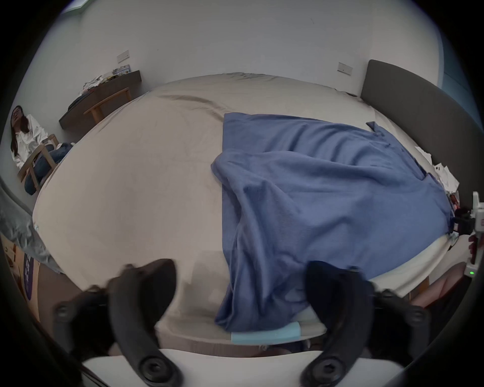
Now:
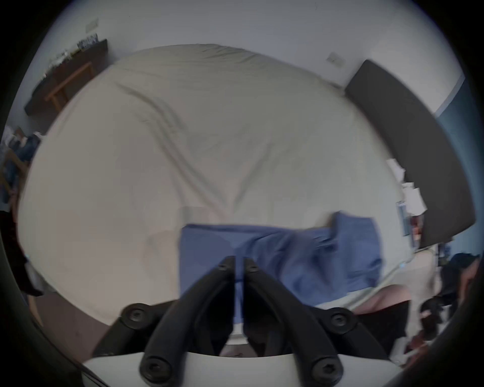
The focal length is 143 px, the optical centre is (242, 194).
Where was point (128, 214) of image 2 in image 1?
[171, 159]
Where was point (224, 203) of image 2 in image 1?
[281, 148]
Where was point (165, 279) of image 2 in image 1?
[209, 218]
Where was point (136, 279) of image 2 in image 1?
[162, 222]
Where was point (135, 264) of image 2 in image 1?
[166, 203]
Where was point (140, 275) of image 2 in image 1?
[169, 216]
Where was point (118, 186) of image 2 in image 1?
[162, 143]
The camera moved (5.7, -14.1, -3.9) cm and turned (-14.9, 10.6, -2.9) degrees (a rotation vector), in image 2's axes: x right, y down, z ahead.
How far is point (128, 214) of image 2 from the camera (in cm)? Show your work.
Same point in image 1: (171, 159)
Lens distortion: too large to triangulate
Depth by eye ≈ 19.4 cm
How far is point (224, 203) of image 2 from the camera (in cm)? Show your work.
Same point in image 1: (281, 148)
Lens distortion: small
Without the rotation = (281, 148) rotated by (14.9, -10.6, 2.9) degrees = (260, 106)
Parallax in y = 106 − 203 = -97 px
Pixels from centre = 106 − 194 = -88 px
Depth = (focal length × move down − pixels from centre × move ahead) / parallax = (143 × (-14.1) − (-88) × (-3.9)) / (-97) = (-2016.3 − 343.2) / (-97) = -2359.5 / (-97) = 24.3 cm
